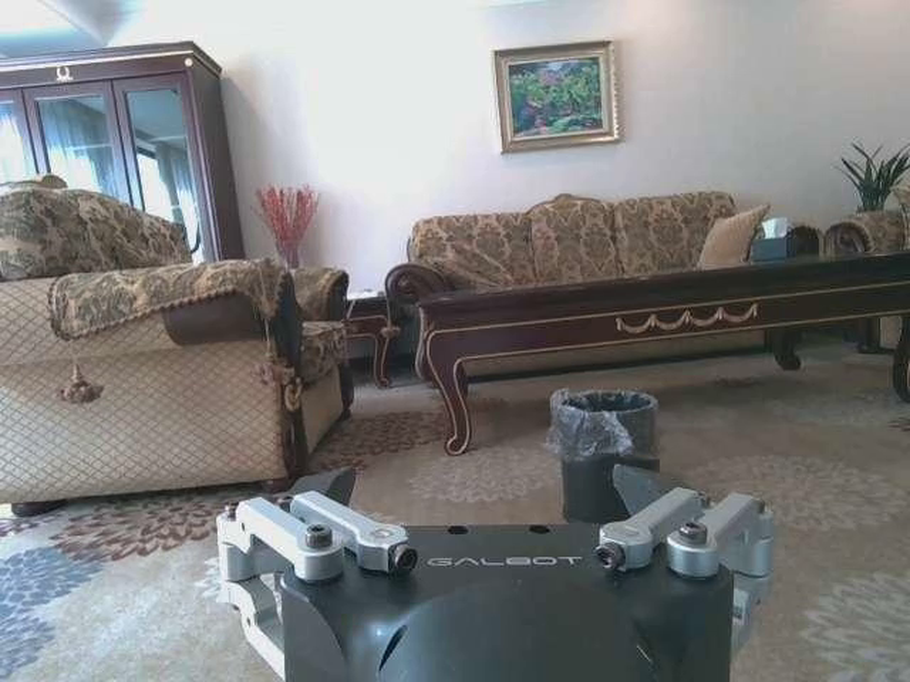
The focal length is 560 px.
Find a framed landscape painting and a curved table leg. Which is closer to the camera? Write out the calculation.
Framed landscape painting: at (555, 88), depth ≈ 363.5 cm
Curved table leg: at (785, 340), depth ≈ 245.6 cm
Compare the depths: 245.6 < 363.5
Closer: curved table leg
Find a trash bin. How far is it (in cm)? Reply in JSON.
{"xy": [602, 429], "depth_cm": 113.6}
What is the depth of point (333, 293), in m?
2.312
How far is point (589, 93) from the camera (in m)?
3.640
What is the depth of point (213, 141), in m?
3.409
